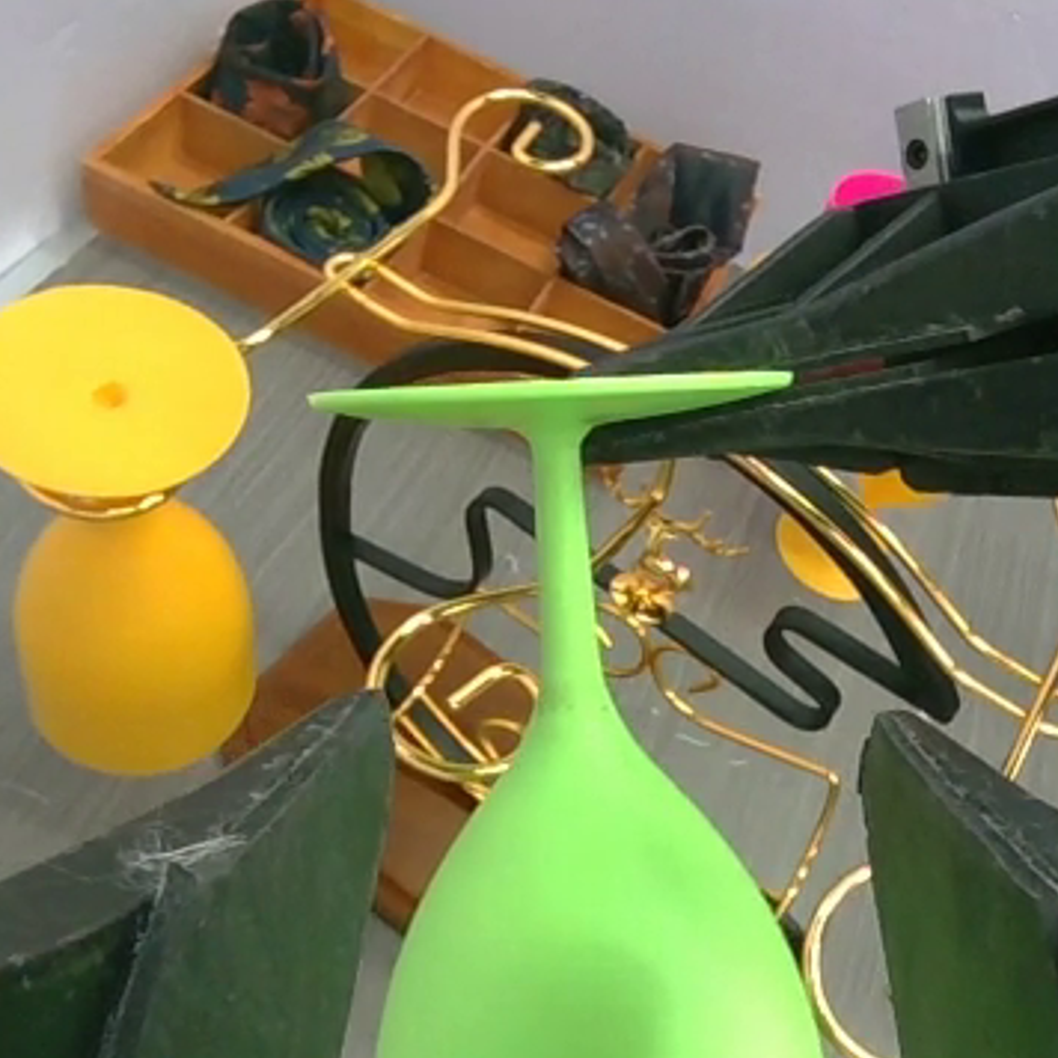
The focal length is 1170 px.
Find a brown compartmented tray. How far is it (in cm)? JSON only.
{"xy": [482, 251], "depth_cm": 70.8}
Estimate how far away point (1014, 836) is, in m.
0.10
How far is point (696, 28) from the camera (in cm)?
79.2
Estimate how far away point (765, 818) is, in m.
0.60
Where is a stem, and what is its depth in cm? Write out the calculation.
Pixel: (575, 690)
Opposite edges: (564, 419), (576, 713)
Size in pixels = √((576 − 564)² + (713 − 419)²) = 294 px
Actual size ≈ 4.7 cm
Depth = focal length × actual size / size in pixels = 1170 × 4.7 / 294 = 18.7 cm
